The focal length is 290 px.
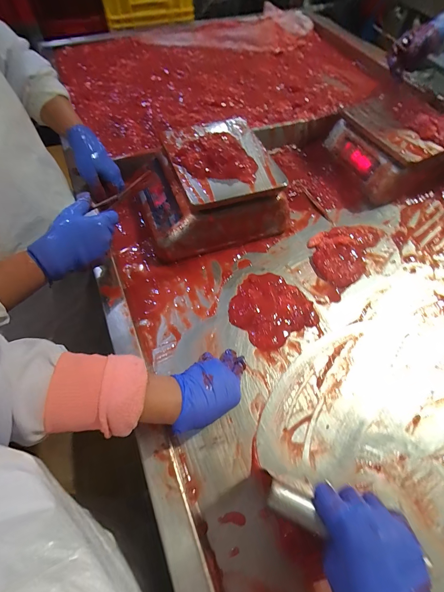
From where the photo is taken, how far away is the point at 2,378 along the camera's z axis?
245mm

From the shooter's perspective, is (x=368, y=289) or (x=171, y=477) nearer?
(x=171, y=477)

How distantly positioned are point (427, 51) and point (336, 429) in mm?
907

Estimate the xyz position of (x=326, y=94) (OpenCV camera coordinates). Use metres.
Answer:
(0.312, -0.601, 0.861)

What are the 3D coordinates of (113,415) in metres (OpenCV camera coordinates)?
(-0.109, 0.119, 0.290)

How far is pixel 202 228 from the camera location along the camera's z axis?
0.522 meters

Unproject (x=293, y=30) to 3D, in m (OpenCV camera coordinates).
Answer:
(0.239, -0.891, 0.969)

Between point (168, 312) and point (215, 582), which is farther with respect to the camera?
point (168, 312)

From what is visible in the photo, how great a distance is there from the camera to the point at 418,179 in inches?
24.43

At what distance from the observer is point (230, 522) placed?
1.195 ft

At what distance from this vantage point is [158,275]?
1.768 ft

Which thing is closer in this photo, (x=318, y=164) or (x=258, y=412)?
(x=258, y=412)

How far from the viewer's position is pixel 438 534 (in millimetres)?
371

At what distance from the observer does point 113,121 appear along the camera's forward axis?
76.4cm

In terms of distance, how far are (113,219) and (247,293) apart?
25.9cm

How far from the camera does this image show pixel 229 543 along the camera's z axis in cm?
35.6

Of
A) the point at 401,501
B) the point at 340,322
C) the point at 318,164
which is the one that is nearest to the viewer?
the point at 401,501

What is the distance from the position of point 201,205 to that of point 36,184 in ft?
0.817

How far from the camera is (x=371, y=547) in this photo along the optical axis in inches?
9.45

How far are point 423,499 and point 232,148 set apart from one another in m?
0.617

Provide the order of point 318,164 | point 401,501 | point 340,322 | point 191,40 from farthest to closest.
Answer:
point 191,40, point 318,164, point 340,322, point 401,501

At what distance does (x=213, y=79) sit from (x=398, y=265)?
0.721m

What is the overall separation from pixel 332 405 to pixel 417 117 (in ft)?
2.061
